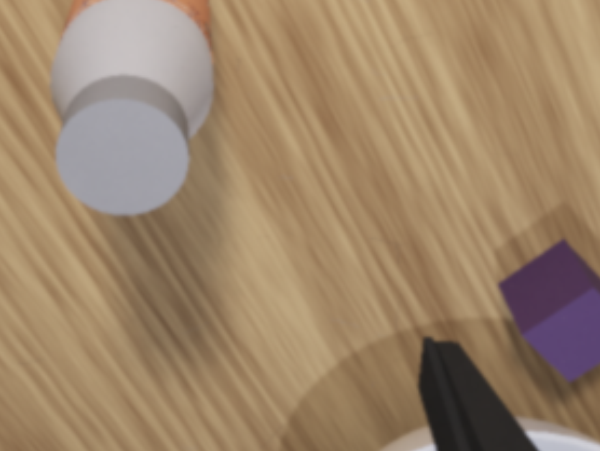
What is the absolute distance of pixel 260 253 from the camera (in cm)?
38.1

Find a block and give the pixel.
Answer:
(566, 311)

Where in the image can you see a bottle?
(132,67)

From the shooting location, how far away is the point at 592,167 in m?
0.373

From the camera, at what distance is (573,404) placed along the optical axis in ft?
1.441

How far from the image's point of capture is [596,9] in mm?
338

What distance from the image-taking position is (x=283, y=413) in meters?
0.428

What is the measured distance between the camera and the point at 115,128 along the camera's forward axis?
208 millimetres

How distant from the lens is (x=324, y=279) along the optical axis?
391 mm
